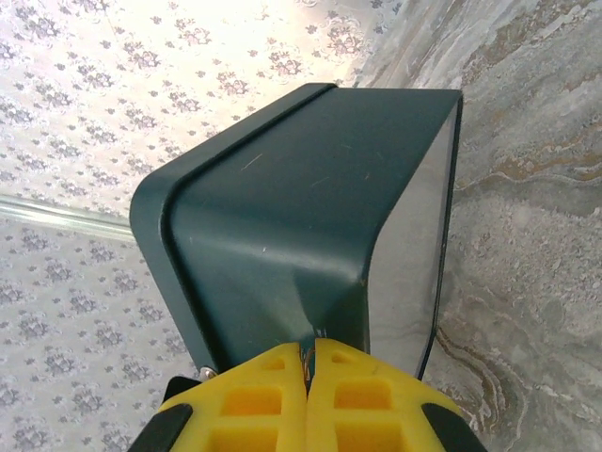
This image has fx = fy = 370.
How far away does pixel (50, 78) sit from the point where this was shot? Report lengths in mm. Around 524 millimeters.
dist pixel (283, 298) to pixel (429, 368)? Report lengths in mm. It comes to 201 millimeters.
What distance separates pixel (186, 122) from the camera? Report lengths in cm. It's 58.4 centimeters away.
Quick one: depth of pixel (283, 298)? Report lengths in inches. About 3.5 inches.
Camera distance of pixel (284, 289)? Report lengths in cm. Close to 8.6 centimeters.
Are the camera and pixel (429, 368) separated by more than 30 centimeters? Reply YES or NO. NO.
